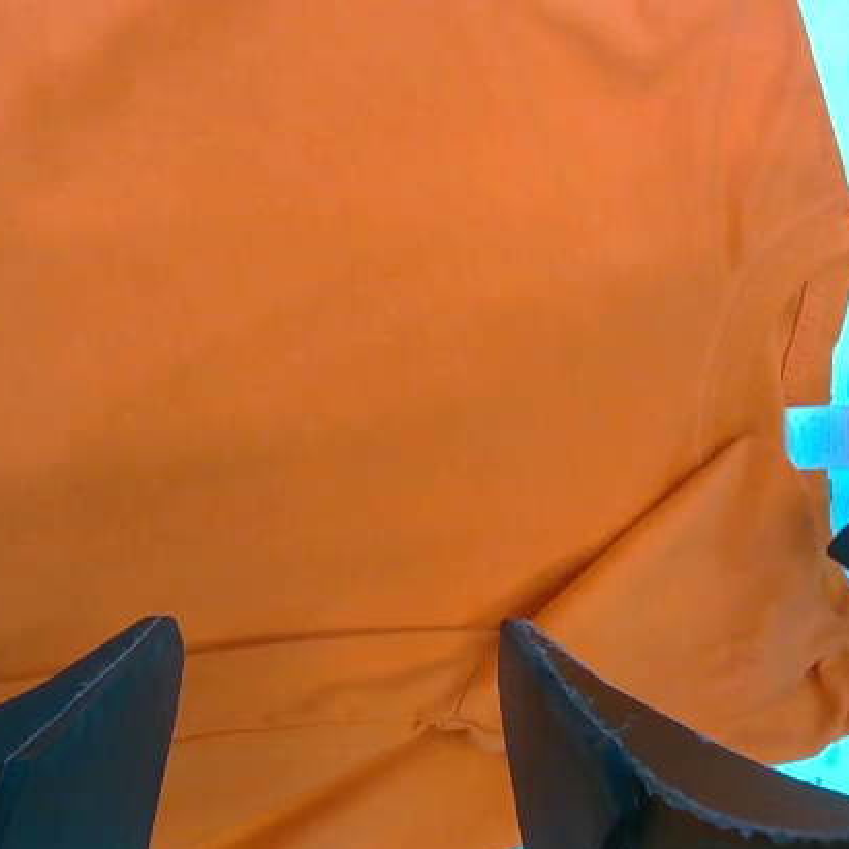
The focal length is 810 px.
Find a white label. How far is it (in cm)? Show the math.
Location: (825, 434)
Opposite edges: (824, 407), (824, 469)
Apparent size = 469 - 407 = 62 px
Real size ≈ 2.5 cm
Depth = focal length × real size / apparent size = 810 × 2.5 / 62 = 32.7 cm
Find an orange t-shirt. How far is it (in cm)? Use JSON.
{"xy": [341, 335], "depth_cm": 24.4}
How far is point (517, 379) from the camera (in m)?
0.271
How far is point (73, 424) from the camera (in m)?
0.213
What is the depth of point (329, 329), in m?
0.243
